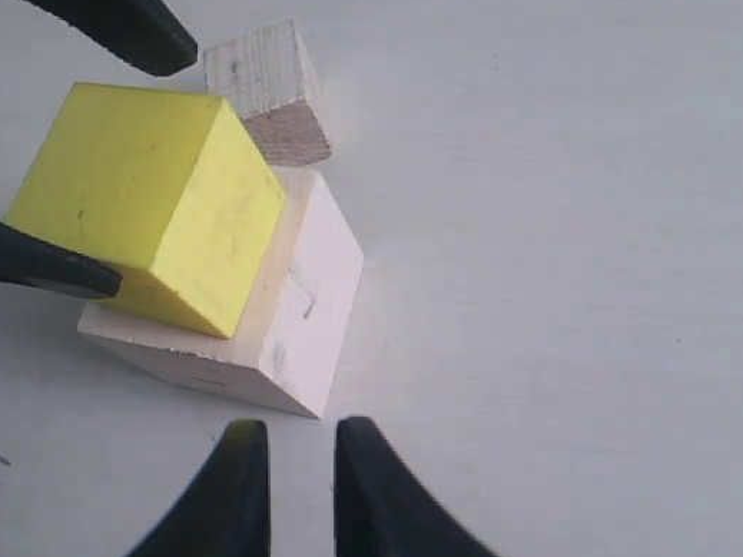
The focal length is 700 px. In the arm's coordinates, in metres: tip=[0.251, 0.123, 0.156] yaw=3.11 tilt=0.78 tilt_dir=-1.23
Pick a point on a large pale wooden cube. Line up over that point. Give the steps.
Large pale wooden cube: pixel (281, 358)
Going straight down, the gripper lands at: (444, 514)
Gap right in the picture ≈ -0.048 m
Gap up in the picture ≈ 0.053 m
Picture right, in the arm's axes = (cos(yaw), sin(yaw)) = (cos(3.11), sin(3.11)) = (-1.000, 0.032)
Picture up, in the arm's axes = (-sin(yaw), cos(yaw)) = (-0.032, -1.000)
Move = gap right × picture right + gap up × picture up = -0.048 × (-1.000, 0.032) + 0.053 × (-0.032, -1.000) = (0.046, -0.055) m
Goal = tip + move = (0.251, 0.123) + (0.046, -0.055) = (0.297, 0.068) m
Length of the move = √(0.046² + (-0.055)²) = 0.072 m
Already lined up (within 0.02 m)? 0.072 ≥ 0.02, so no
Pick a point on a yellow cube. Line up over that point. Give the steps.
Yellow cube: pixel (149, 181)
Going straight down, the gripper lands at: (444, 514)
Gap right in the picture ≈ -0.064 m
Gap up in the picture ≈ 0.090 m
Picture right, in the arm's axes = (cos(yaw), sin(yaw)) = (cos(3.11), sin(3.11)) = (-1.000, 0.032)
Picture up, in the arm's axes = (-sin(yaw), cos(yaw)) = (-0.032, -1.000)
Move = gap right × picture right + gap up × picture up = -0.064 × (-1.000, 0.032) + 0.090 × (-0.032, -1.000) = (0.061, -0.092) m
Goal = tip + move = (0.251, 0.123) + (0.061, -0.092) = (0.312, 0.031) m
Length of the move = √(0.061² + (-0.092)²) = 0.110 m
Already lined up (within 0.02 m)? 0.110 ≥ 0.02, so no
